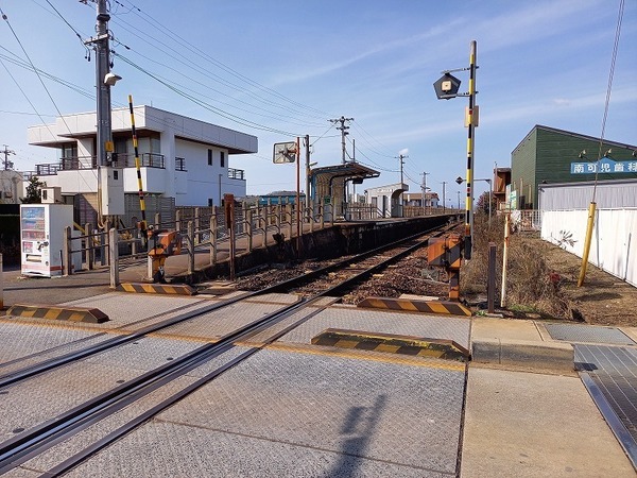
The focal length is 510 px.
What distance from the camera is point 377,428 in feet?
11.9

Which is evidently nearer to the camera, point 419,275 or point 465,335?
point 465,335

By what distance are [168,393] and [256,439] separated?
3.92 feet

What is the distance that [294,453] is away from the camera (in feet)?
10.7

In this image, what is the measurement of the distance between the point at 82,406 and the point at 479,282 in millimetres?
9313

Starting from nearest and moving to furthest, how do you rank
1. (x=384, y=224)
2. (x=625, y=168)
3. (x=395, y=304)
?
1. (x=395, y=304)
2. (x=384, y=224)
3. (x=625, y=168)

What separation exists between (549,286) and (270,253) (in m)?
9.02

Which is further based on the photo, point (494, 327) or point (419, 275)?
point (419, 275)

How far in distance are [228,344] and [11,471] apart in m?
2.84

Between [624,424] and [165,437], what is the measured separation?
3.28m

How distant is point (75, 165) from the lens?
123ft

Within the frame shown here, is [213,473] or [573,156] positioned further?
[573,156]

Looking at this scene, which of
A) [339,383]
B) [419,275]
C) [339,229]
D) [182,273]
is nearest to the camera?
[339,383]

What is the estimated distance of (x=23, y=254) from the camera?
39.7 ft

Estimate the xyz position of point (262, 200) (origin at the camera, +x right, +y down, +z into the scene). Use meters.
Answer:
(-6.17, -4.29, 56.16)

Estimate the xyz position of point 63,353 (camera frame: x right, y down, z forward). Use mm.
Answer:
(-2752, 1230, 5465)

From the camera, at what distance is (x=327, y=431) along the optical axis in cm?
358

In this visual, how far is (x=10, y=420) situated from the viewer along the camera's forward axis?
3.78 meters

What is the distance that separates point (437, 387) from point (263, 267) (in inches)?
441

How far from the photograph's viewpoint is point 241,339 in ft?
19.7

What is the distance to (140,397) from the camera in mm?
4215

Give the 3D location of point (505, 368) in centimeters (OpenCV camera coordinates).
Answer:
(183, 126, 495)

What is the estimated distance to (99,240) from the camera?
1822cm
